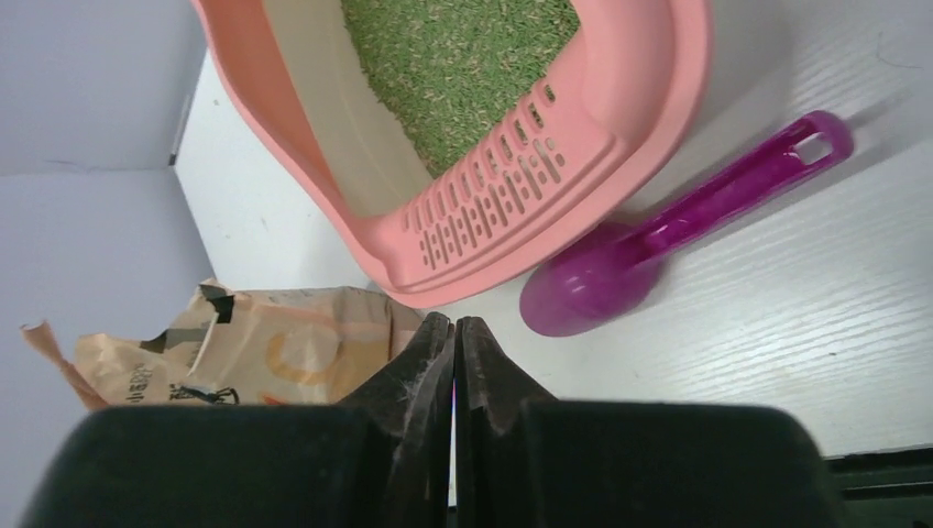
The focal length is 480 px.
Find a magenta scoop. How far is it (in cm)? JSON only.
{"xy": [597, 279], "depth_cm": 28.0}
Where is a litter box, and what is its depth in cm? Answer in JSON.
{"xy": [445, 235], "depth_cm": 28.5}
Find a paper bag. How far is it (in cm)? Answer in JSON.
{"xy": [258, 347], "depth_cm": 36.3}
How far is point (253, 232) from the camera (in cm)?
70.5
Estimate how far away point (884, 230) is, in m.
0.215
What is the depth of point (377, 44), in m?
0.412
